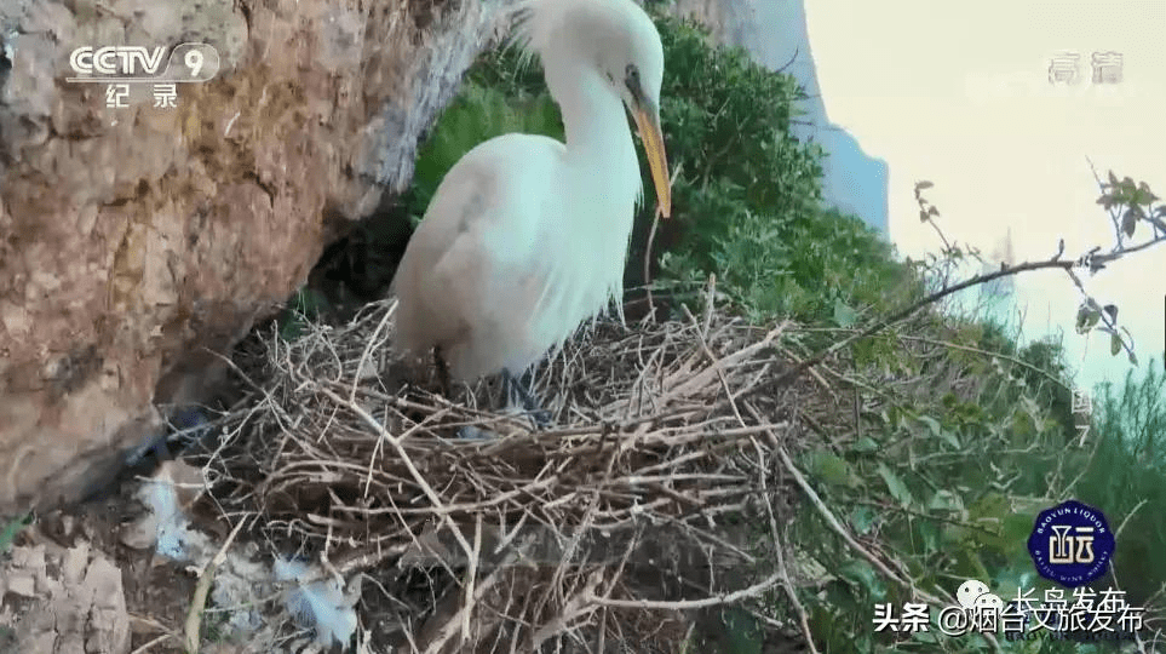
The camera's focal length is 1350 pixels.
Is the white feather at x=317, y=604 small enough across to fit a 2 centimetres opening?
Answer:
Nope.
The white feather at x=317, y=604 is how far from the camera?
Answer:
93.3 centimetres.
